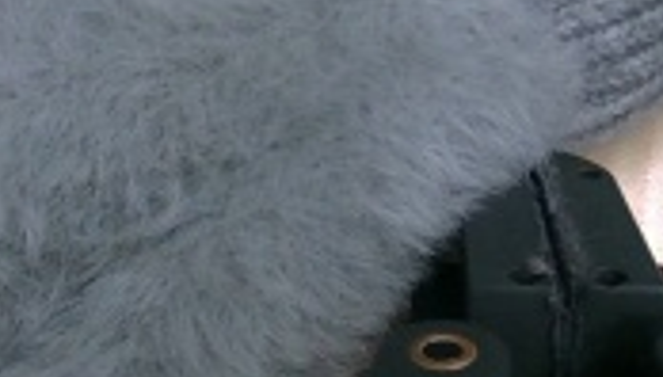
### How far does the camera sit from pixel (x=501, y=268), in cm? Digits only.
8.0

### How much distance separates the camera from pixel (x=306, y=321), in cm? Digits only.
8.4

### distance camera pixel (x=523, y=287)
In cm, please. Digits only.
7.7

